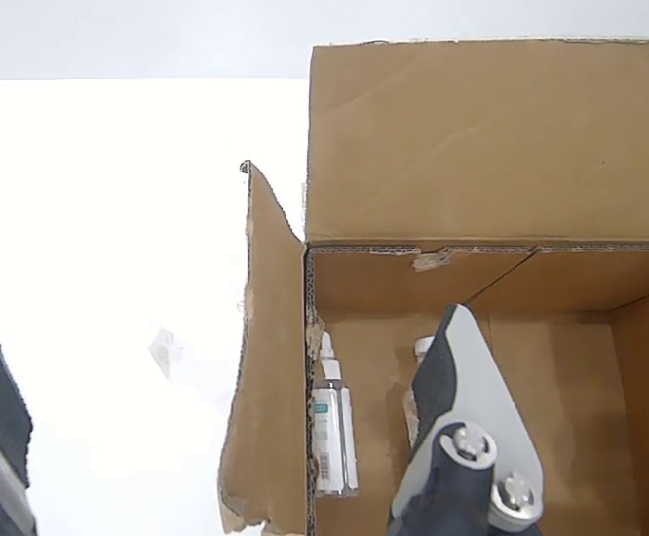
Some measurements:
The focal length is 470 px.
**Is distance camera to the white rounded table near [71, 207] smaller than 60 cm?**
yep

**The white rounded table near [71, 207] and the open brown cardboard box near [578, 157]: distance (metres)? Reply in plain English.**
The distance from the white rounded table near [71, 207] to the open brown cardboard box near [578, 157] is 0.463 m.

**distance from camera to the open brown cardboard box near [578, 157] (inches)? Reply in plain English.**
The depth of the open brown cardboard box near [578, 157] is 12.5 in.

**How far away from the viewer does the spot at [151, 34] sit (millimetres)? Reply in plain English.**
The spot at [151, 34] has a depth from the camera of 1323 mm.

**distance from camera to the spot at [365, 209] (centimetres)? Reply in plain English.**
The spot at [365, 209] is at a depth of 32.3 cm.

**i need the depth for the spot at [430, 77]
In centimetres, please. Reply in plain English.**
Along the camera's viewing axis, the spot at [430, 77] is 28.9 cm out.

